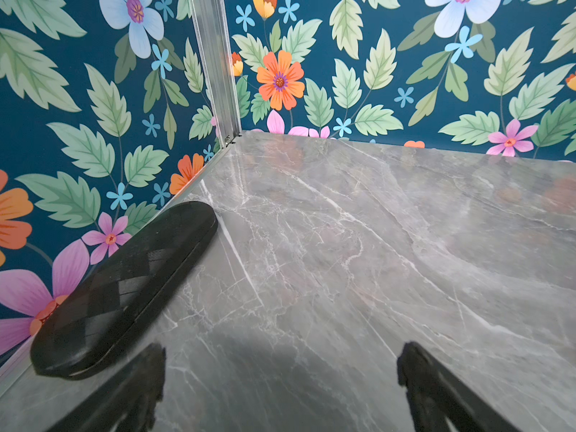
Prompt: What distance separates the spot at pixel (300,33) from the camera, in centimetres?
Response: That's 37.4cm.

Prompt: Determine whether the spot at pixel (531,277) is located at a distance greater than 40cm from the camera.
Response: no

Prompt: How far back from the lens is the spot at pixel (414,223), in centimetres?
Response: I'd estimate 27.2cm.

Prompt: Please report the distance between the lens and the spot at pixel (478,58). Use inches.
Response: The camera is 12.8in from the spot at pixel (478,58).

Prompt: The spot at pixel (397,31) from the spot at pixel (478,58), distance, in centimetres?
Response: Straight line: 11.2cm.

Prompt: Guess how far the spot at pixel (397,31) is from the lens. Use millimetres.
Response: I'd say 335mm.

